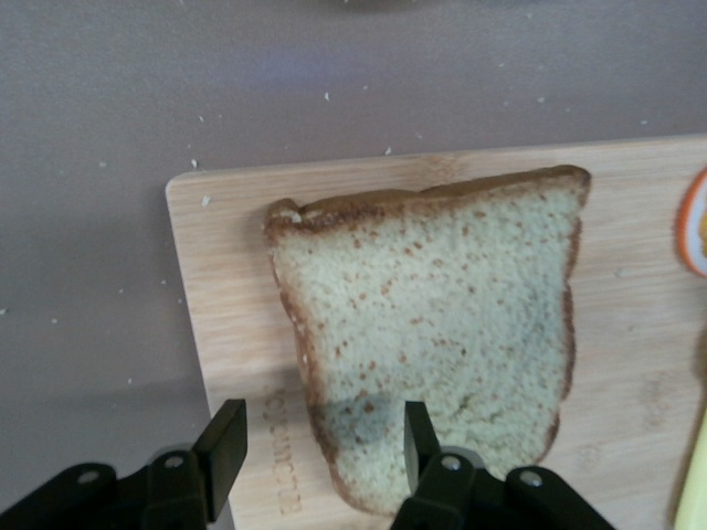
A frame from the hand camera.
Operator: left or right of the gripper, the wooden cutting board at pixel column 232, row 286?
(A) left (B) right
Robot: (A)
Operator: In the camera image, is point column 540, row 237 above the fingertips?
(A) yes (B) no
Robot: (A)
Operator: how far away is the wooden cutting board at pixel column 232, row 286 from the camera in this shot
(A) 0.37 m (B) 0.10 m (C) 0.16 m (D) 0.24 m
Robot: (C)
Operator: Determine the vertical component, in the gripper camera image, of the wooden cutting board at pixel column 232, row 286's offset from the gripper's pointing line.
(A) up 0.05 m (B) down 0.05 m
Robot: (A)
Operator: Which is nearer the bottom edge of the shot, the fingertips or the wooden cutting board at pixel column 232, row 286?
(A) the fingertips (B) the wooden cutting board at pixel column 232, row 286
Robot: (A)
